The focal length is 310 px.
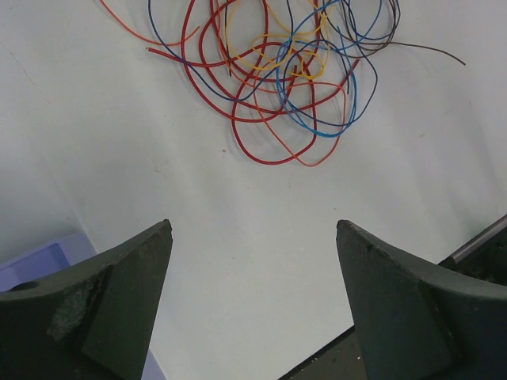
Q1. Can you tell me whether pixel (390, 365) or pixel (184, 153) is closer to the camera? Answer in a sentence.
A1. Of pixel (390, 365) and pixel (184, 153), the camera is closer to pixel (390, 365).

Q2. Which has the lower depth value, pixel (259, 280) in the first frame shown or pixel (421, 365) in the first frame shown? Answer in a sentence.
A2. In the depth comparison of pixel (259, 280) in the first frame shown and pixel (421, 365) in the first frame shown, the closer one is pixel (421, 365) in the first frame shown.

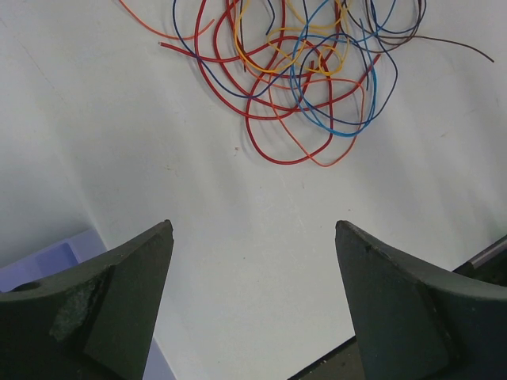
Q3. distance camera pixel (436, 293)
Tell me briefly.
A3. The depth of pixel (436, 293) is 6.7 centimeters.

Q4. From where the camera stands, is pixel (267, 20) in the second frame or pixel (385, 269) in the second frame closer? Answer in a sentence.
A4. Between pixel (267, 20) in the second frame and pixel (385, 269) in the second frame, the one more in the foreground is pixel (385, 269) in the second frame.

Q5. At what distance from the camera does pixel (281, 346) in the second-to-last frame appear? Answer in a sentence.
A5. From the lens, pixel (281, 346) in the second-to-last frame is about 33.6 centimeters away.

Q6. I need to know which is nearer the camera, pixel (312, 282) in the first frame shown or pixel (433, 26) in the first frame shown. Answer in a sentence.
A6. Of the two, pixel (312, 282) in the first frame shown and pixel (433, 26) in the first frame shown, the one nearest the camera is pixel (312, 282) in the first frame shown.

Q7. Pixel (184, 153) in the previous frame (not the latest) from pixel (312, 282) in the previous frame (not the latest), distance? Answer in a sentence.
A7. The Euclidean distance from pixel (184, 153) in the previous frame (not the latest) to pixel (312, 282) in the previous frame (not the latest) measures 19.9 centimeters.

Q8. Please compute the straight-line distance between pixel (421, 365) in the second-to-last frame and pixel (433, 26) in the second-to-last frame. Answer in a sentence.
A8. In the real scene, pixel (421, 365) in the second-to-last frame and pixel (433, 26) in the second-to-last frame are separated by 48.2 centimeters, point to point.

